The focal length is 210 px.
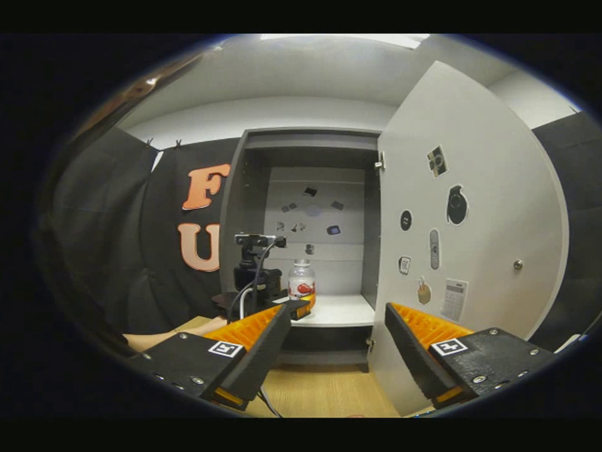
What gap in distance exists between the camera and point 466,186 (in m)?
0.152

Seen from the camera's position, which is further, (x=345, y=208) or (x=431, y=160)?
(x=345, y=208)

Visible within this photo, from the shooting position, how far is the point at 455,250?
16.9 centimetres

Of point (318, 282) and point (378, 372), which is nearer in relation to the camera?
point (378, 372)

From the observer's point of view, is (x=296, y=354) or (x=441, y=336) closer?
(x=441, y=336)

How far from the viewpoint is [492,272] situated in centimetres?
10.8

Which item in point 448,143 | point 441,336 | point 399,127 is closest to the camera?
point 441,336

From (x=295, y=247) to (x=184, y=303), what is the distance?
81.8cm

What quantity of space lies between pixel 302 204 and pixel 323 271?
31.2 cm

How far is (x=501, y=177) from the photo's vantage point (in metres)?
0.101

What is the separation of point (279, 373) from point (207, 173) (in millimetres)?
1135

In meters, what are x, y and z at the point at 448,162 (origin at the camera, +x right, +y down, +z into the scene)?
(0.176, -0.091, 0.185)

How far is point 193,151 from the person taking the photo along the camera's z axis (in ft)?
3.459

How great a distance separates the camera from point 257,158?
645mm

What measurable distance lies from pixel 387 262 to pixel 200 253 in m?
0.941

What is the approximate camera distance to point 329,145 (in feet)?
1.786

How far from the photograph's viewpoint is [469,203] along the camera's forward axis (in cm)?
14.9

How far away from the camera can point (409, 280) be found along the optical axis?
10.88 inches

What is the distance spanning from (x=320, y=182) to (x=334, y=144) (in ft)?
0.918

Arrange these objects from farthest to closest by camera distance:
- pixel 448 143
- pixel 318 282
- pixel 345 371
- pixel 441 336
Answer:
pixel 318 282, pixel 345 371, pixel 448 143, pixel 441 336

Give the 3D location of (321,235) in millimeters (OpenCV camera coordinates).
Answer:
(79, 40, 777)

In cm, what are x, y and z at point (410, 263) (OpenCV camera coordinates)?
(17.5, 6.9, 28.3)

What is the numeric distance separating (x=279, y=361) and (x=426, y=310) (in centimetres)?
56.1
